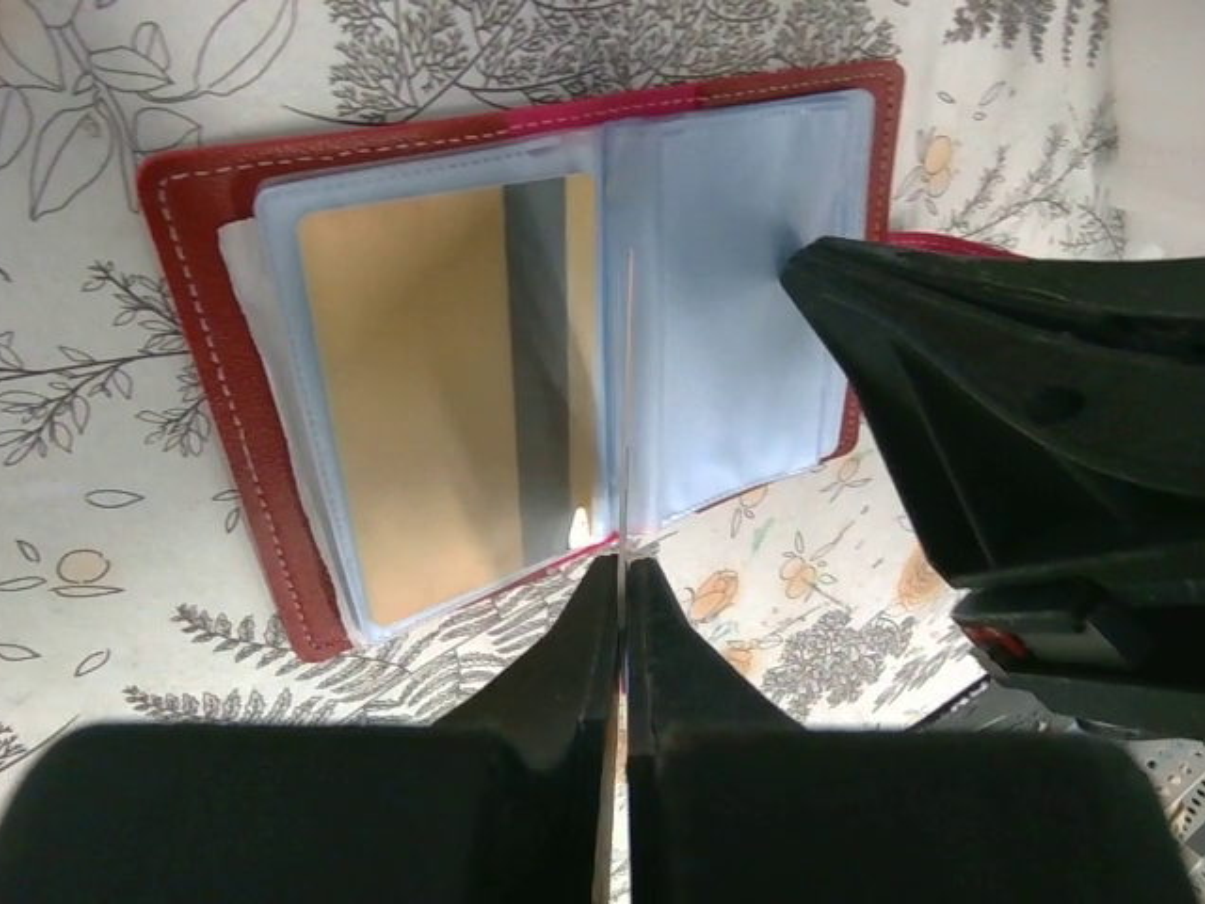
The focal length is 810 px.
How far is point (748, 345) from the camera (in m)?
0.19
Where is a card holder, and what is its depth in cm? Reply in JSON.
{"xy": [548, 371], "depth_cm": 16.3}
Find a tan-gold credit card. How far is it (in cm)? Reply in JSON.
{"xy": [449, 274], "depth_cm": 14.0}
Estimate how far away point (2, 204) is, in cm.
11.1
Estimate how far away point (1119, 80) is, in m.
0.23
